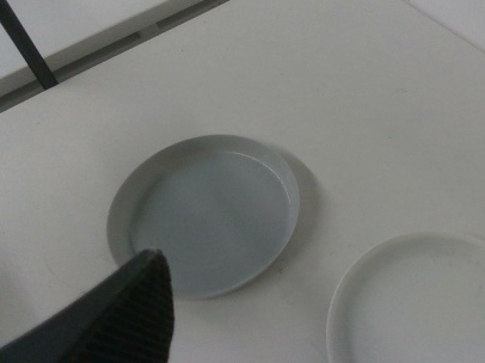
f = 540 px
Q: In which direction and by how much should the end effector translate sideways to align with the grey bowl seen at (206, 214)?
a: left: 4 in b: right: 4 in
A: a
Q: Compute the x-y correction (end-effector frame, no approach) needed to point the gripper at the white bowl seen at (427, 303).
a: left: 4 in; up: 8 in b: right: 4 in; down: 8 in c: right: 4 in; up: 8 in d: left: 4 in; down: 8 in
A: b
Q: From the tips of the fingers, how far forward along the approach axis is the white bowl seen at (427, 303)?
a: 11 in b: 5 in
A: a
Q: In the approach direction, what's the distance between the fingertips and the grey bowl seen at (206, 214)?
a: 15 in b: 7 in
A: a
